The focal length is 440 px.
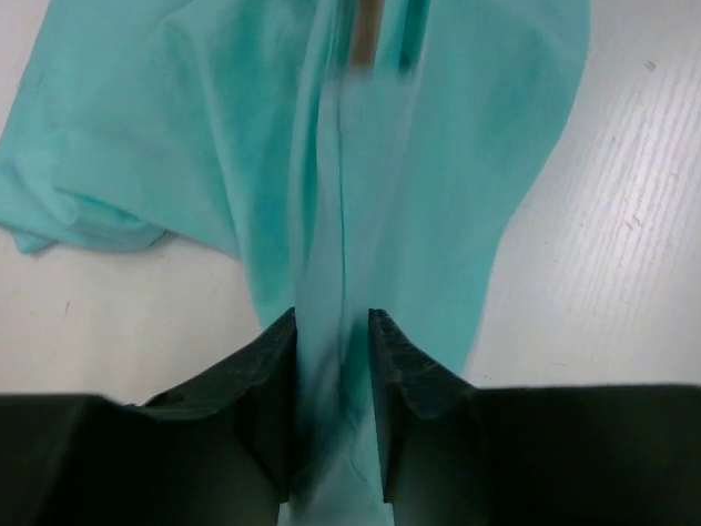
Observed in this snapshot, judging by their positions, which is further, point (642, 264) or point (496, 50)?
point (642, 264)

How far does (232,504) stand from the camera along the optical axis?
68 millimetres

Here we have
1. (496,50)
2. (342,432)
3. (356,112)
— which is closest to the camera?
(342,432)

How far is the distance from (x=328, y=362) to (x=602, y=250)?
0.592ft

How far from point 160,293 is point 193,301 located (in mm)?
25

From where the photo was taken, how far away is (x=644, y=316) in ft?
0.773

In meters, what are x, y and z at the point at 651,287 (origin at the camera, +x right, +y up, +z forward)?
(0.165, -0.014, 0.235)

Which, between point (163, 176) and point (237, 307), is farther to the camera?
point (237, 307)

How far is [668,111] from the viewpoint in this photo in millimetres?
233

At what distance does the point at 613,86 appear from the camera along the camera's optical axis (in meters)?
0.238

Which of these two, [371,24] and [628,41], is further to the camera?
[628,41]

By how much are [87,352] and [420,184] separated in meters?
0.254

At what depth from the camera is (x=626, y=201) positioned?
0.237 metres

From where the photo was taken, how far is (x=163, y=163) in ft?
0.824

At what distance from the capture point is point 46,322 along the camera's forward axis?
11.96 inches

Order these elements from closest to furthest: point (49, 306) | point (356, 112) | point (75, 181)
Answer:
point (356, 112)
point (75, 181)
point (49, 306)

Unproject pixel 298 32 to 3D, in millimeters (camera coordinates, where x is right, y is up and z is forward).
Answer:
(-29, 128, 243)

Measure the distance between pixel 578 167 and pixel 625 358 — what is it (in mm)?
110

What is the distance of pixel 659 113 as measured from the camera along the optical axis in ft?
0.767

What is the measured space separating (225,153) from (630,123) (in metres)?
0.224

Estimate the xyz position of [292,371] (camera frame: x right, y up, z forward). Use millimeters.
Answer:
(-16, -29, 116)

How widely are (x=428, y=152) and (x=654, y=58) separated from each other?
0.460 ft

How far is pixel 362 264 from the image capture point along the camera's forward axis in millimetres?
182
